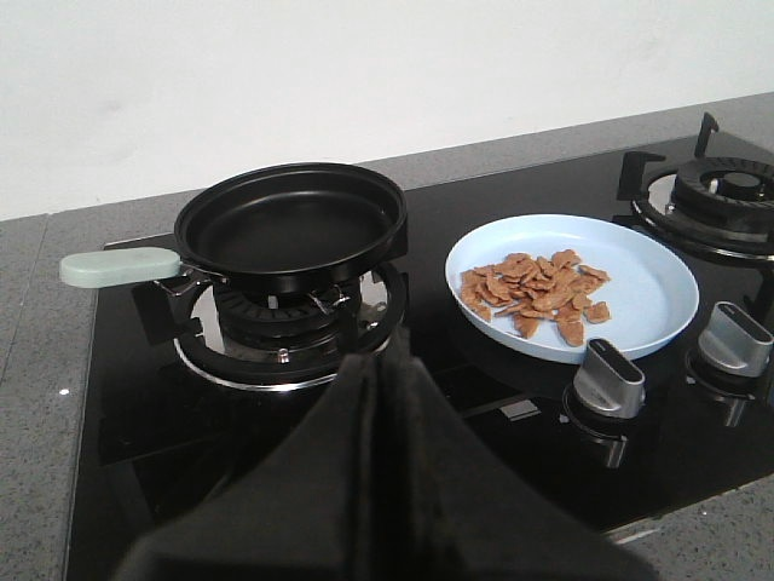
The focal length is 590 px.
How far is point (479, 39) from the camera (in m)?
0.691
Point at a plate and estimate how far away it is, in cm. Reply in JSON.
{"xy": [653, 286], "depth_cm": 46.6}
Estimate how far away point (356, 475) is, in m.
0.076
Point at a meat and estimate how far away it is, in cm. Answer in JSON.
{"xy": [535, 291], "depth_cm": 45.4}
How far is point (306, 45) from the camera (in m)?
0.629
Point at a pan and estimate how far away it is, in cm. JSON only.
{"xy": [293, 223], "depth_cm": 46.8}
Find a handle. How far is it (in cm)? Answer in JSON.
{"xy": [119, 266], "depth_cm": 32.9}
